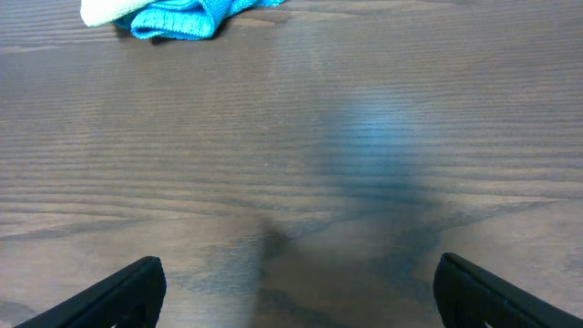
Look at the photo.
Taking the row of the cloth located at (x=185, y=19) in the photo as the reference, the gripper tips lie below it.
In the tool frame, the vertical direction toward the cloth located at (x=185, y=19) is up.
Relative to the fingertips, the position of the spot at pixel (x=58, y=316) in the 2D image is lower.
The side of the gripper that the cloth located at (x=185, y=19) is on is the left.
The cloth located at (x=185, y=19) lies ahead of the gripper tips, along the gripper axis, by 21 centimeters.
